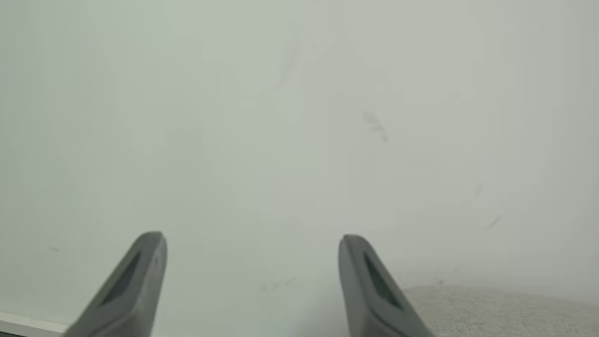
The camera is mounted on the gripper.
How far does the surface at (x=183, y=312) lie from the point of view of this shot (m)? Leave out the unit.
0.567
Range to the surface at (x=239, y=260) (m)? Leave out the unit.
0.538
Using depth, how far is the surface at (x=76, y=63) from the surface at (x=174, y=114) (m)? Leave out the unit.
0.113
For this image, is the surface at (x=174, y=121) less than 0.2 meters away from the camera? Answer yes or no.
No
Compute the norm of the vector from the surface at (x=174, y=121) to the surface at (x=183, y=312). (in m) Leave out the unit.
0.261
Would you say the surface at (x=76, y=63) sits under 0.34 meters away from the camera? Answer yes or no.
No
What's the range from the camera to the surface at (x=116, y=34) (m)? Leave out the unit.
0.446
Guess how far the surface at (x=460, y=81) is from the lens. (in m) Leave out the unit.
0.464
